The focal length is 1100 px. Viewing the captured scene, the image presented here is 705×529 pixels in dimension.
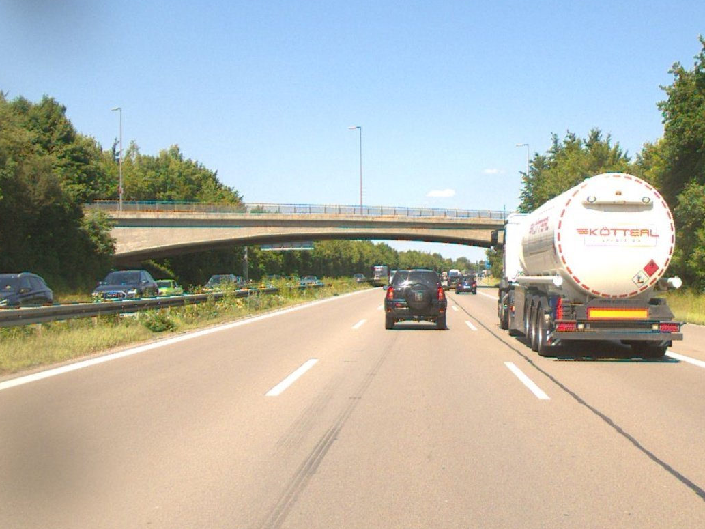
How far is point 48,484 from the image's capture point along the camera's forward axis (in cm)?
819

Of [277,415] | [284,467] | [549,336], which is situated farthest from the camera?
[549,336]

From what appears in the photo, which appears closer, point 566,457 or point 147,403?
point 566,457

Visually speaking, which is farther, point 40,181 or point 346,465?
point 40,181

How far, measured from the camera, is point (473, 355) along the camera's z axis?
68.7 ft

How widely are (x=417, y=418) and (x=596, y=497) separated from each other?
4.33 m

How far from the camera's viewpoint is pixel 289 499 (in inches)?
295

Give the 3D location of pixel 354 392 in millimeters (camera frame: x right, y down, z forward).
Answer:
(27, 1588, 14402)

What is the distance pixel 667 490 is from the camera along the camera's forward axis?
7811 millimetres

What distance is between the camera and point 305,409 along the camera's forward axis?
1258cm

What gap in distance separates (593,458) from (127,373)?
9.49 m

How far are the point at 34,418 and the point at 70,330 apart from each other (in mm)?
12479

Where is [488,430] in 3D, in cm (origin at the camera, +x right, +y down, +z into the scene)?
(135, 157, 1088)

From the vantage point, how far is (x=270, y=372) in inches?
672

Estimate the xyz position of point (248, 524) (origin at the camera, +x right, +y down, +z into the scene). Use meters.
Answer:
(-0.64, 1.53, 6.85)

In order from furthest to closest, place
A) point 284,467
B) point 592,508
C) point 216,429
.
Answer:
point 216,429, point 284,467, point 592,508

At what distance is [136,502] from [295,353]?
14.0 metres

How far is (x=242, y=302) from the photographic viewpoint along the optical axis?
147 ft

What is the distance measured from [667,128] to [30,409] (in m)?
47.5

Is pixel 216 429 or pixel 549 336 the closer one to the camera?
pixel 216 429

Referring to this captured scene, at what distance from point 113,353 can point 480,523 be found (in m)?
15.2

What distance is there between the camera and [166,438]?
1035 cm

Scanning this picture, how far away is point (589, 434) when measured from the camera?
10.6 m
